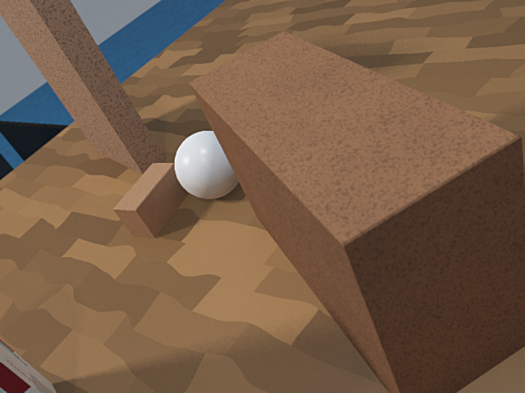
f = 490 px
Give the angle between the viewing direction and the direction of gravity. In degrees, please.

55 deg

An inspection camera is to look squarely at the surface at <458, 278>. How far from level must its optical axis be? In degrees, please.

0 deg

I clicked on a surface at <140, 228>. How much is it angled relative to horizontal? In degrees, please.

90 deg

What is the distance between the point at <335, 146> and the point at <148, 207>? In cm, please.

28.3 centimeters

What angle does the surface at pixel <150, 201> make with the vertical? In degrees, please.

0 deg

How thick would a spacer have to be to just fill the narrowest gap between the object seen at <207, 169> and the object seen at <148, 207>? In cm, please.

0.8 centimeters

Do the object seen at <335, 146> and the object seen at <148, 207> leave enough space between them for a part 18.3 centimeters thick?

no

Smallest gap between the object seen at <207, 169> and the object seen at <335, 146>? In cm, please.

3.8 centimeters

